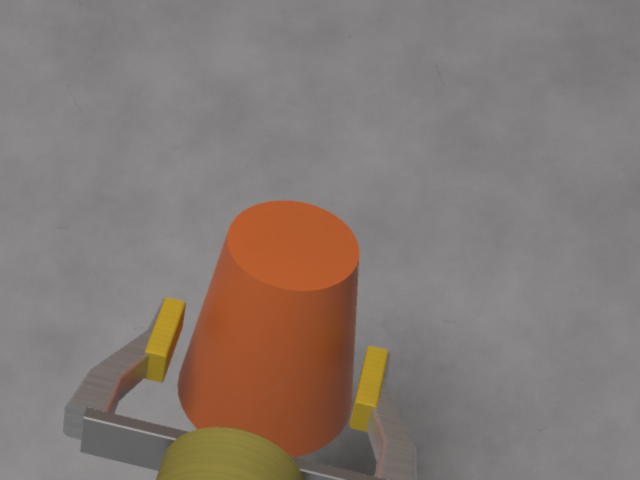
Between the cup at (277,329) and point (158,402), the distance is 12.0 inches.
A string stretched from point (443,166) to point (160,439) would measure 16.8 inches.
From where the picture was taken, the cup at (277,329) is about 26.6 inches away.
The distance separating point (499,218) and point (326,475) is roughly 15.7 inches.
